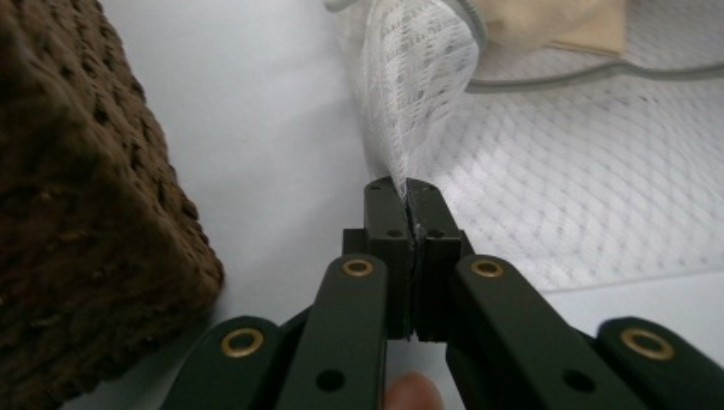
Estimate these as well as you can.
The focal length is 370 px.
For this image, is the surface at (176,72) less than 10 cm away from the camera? no
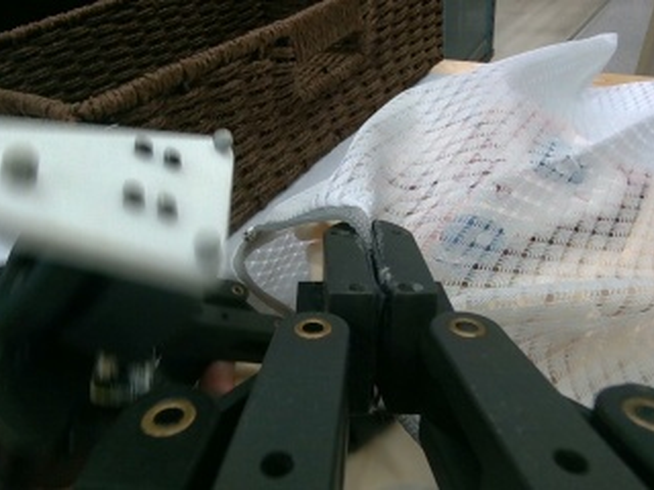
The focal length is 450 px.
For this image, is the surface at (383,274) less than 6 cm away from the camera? no
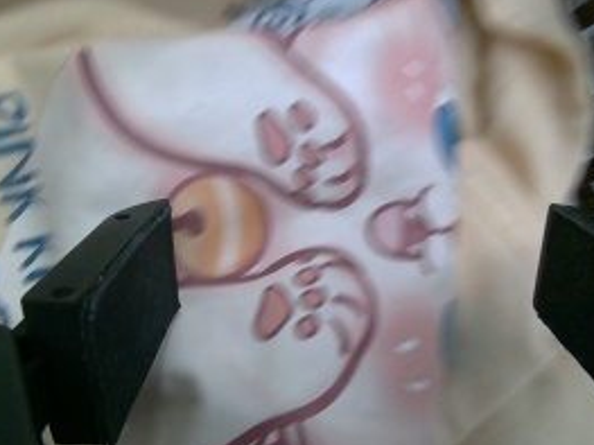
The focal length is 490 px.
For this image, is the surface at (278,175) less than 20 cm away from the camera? yes
